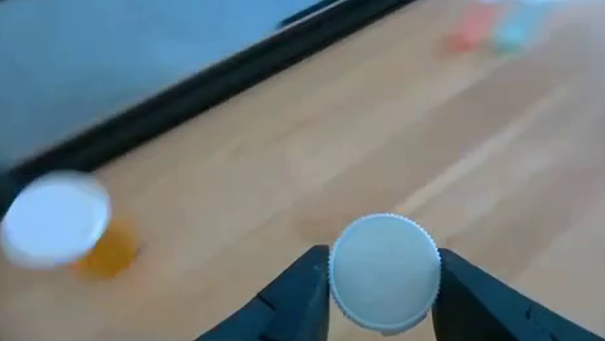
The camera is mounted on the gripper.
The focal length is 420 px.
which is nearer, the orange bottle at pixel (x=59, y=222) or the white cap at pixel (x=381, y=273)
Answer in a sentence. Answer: The white cap is closer.
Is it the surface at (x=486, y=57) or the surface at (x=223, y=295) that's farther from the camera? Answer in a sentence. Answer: It's the surface at (x=486, y=57).
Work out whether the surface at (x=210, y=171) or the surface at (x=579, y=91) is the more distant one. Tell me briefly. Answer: the surface at (x=579, y=91)
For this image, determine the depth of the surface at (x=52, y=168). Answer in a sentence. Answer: That's 11.8 in.
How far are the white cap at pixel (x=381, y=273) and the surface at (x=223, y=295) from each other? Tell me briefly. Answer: ~7.9 in
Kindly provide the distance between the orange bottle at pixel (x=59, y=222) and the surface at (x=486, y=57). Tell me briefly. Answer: Roughly 14.4 in in a straight line.
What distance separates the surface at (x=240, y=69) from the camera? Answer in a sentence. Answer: Its depth is about 13.8 in.
